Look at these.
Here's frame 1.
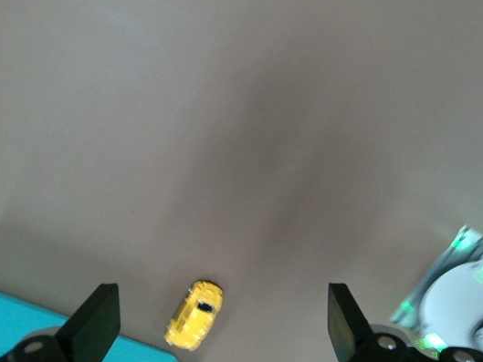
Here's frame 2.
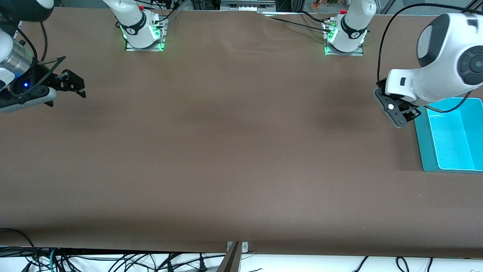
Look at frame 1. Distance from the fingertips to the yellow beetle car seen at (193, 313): 11 inches.
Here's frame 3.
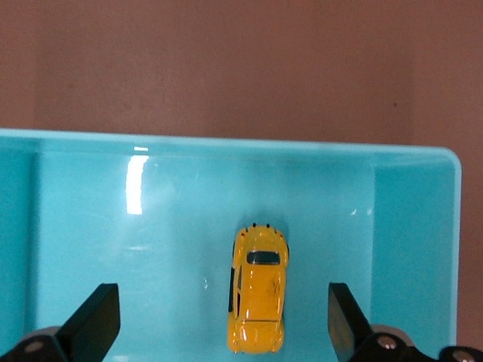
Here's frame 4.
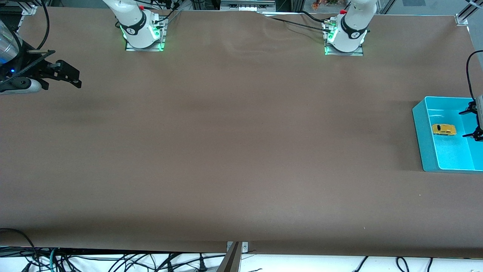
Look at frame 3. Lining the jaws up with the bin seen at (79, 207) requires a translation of 5 inches left and 0 inches up.
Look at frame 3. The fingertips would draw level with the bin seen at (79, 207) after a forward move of 5 inches.
